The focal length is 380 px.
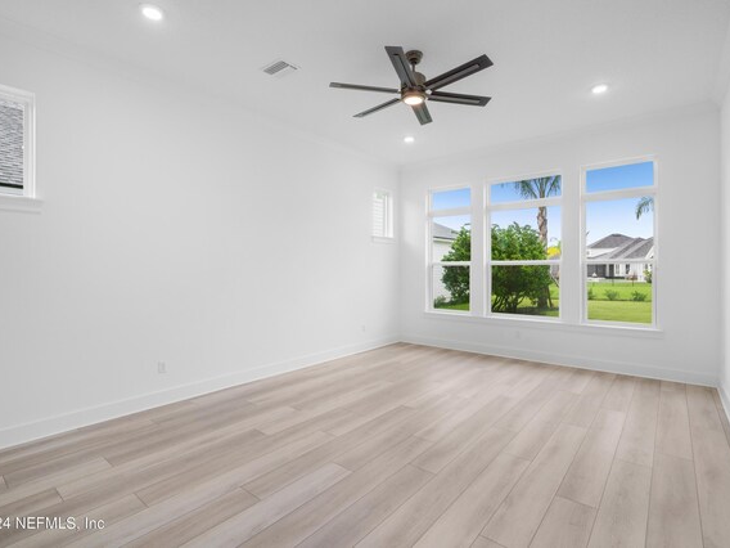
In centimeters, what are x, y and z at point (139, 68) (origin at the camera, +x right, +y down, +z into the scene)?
(-202, -184, 346)

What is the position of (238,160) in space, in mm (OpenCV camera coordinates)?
(-1404, -1265, 4252)

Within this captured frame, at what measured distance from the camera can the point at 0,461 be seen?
2.58m

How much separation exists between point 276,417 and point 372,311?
9.76ft

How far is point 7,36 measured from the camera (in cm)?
282

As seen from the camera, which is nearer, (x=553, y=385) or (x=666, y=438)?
(x=666, y=438)

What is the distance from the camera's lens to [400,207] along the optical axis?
6606 mm

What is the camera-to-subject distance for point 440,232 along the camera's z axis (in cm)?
635

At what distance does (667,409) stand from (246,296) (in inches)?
169

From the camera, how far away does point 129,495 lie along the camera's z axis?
7.07 ft

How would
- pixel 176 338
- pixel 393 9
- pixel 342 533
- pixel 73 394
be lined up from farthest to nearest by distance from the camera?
pixel 176 338 > pixel 73 394 > pixel 393 9 > pixel 342 533

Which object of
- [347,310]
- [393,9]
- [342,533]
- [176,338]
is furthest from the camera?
[347,310]

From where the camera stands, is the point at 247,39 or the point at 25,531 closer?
the point at 25,531

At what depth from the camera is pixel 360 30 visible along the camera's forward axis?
2832 millimetres

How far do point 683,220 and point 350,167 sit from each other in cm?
419

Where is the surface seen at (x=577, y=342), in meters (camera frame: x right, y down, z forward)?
(2.76, 0.89, 4.82)

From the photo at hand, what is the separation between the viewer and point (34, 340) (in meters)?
2.92

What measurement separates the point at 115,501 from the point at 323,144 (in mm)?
4381

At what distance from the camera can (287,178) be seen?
4.77 m

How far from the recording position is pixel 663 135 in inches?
167

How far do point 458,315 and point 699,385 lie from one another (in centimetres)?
294

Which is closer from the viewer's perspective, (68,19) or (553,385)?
(68,19)

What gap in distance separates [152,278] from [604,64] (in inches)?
177
